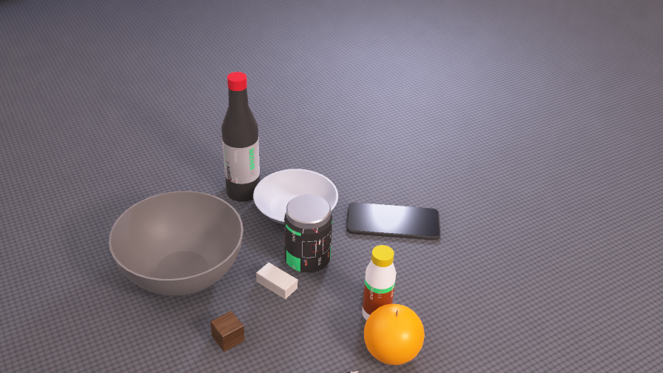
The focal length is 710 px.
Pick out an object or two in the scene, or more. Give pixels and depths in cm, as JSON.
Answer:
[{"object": "bottle", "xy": [240, 142], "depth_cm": 114.8}, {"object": "bowl", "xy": [177, 242], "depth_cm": 112.8}, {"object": "cube", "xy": [227, 331], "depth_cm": 96.2}]

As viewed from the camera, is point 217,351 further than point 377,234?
No

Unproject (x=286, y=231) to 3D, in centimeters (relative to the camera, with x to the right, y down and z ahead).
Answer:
(-6.8, 6.8, 106.3)

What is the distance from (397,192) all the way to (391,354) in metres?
0.399

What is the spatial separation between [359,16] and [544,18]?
48.3cm

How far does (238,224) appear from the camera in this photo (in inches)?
42.32

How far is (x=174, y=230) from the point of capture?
1131 millimetres

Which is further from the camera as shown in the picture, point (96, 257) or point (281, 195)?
point (281, 195)

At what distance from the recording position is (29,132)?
1.367m

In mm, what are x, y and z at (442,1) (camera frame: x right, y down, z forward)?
(299, -498, 1903)

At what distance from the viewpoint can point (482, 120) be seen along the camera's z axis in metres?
1.455

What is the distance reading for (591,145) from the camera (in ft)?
4.585

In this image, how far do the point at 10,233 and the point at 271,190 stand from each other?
43.1 cm

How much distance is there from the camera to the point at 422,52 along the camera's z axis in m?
1.674

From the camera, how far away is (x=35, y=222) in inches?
45.96

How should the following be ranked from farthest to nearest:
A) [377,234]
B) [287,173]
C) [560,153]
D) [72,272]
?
1. [560,153]
2. [287,173]
3. [377,234]
4. [72,272]

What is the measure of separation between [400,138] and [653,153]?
495 millimetres

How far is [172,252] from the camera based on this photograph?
43.98 inches
